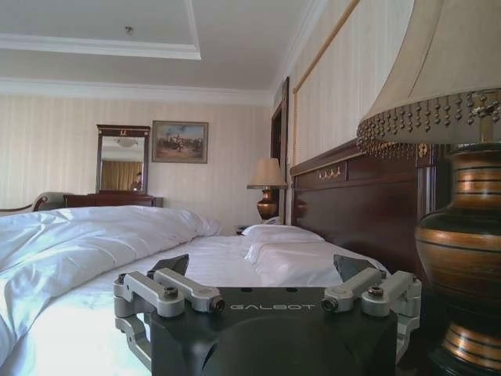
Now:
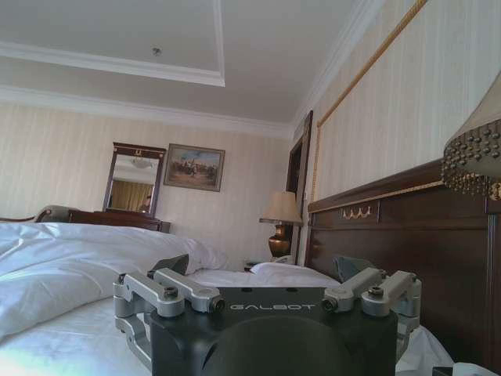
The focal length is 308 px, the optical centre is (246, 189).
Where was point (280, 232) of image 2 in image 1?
[267, 196]
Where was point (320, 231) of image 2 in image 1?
[302, 192]
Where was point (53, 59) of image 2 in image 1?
[24, 45]
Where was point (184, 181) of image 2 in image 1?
[171, 156]
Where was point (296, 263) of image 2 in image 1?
[284, 223]
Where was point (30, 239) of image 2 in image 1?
[49, 224]
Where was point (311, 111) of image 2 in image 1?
[288, 78]
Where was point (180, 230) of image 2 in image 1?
[173, 203]
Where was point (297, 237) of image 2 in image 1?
[284, 199]
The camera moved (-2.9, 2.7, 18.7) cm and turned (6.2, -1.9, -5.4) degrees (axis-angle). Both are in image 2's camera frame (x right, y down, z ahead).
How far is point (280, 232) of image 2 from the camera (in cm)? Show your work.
Same point in image 1: (267, 196)
Lens distortion: small
Corrected for the turn = (267, 196) rotated by (-6.2, 1.9, 5.4) degrees = (275, 232)
Parallax in x = 275 - 280 = -5 px, too small to triangulate
Estimated depth ≈ 297.6 cm
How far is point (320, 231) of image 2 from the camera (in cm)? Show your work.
Same point in image 1: (302, 192)
Lens distortion: small
Corrected for the turn = (302, 192) rotated by (-6.2, 1.9, 5.4) degrees = (311, 231)
Parallax in x = 311 - 320 = -9 px, too small to triangulate
Estimated depth ≈ 225.9 cm
